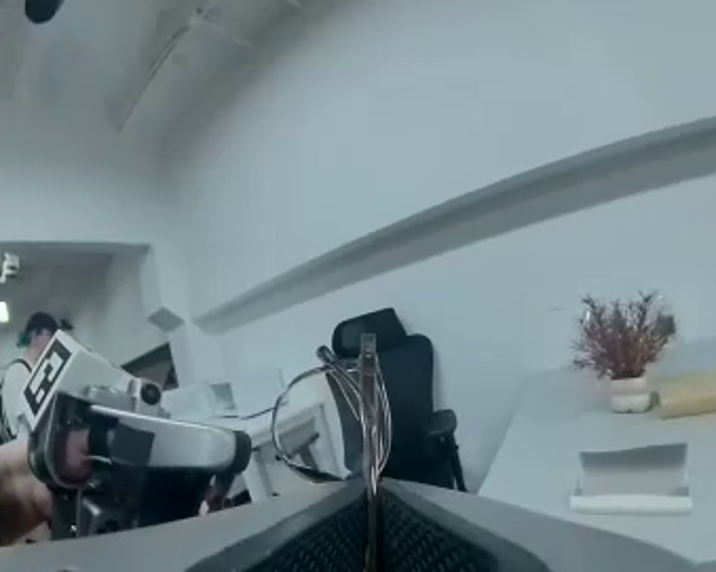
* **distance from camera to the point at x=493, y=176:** 1083 mm.
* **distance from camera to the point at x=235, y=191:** 1917 mm.
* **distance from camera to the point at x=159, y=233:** 2333 mm.
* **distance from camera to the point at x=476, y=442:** 1232 mm.
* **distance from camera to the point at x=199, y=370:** 2215 mm.
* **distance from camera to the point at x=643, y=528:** 227 mm.
